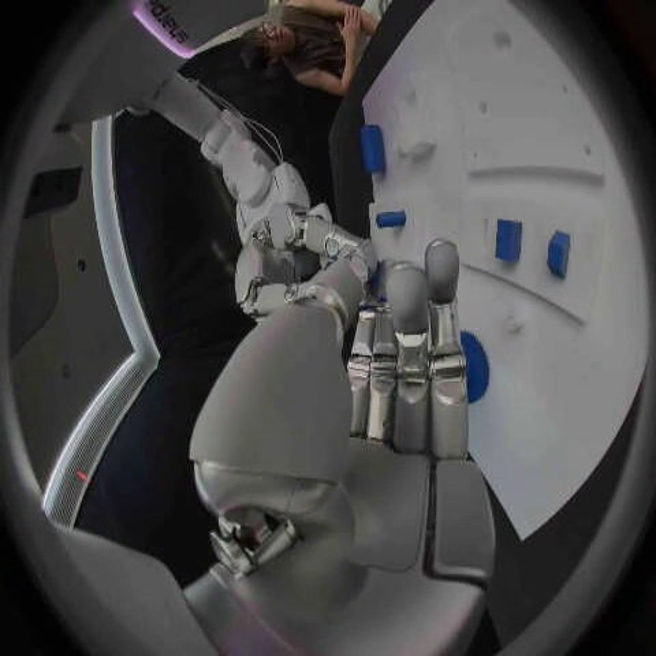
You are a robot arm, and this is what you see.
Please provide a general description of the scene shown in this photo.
A grey metallic robotic hand with jointed fingers extends over a white surface holding several blue objects. Another robotic arm is visible further back, beside a dark area. A person with folded or clasped hands appears near the top of the photo.
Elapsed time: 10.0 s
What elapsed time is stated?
10.0 s
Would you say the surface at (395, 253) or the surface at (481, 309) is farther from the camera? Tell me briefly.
The surface at (395, 253).
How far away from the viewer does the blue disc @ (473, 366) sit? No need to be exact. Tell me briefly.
0.14 metres.
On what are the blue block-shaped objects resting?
The blue block-shaped objects are on a white surface.
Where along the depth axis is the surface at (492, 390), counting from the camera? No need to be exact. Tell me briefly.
0.13 metres or so.
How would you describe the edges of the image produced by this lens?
Dark, with a rounded fisheye border.
